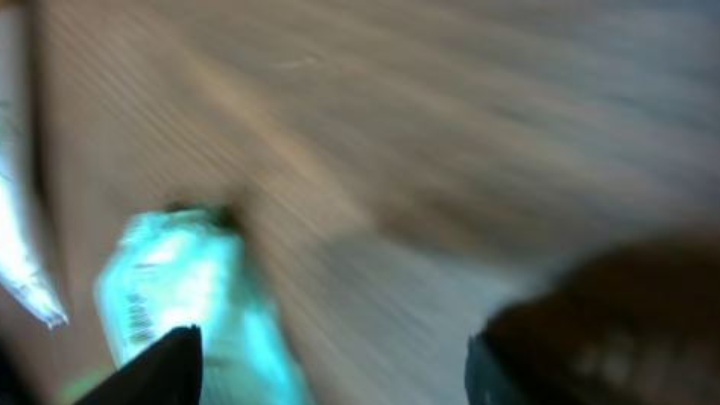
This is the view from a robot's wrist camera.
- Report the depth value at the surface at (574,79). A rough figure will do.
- 7 centimeters
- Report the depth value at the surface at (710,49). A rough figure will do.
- 6 centimeters
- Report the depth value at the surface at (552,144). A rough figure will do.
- 8 centimeters
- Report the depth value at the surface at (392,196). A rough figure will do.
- 10 centimeters
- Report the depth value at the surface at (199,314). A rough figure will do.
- 14 centimeters
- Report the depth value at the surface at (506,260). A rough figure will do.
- 9 centimeters
